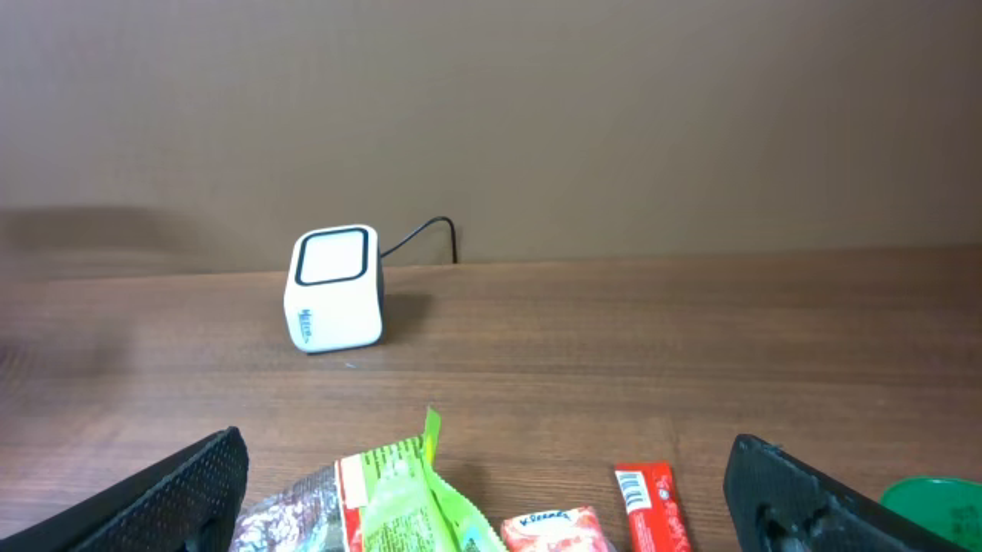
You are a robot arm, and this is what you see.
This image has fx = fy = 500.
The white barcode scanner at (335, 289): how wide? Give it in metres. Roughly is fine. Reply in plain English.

The white barcode scanner at (335, 289): about 0.09 meters.

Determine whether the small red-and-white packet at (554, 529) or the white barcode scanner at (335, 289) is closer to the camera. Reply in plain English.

The small red-and-white packet is closest.

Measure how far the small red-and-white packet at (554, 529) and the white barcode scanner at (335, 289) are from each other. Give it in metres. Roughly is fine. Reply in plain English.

I'd say 0.30 meters.

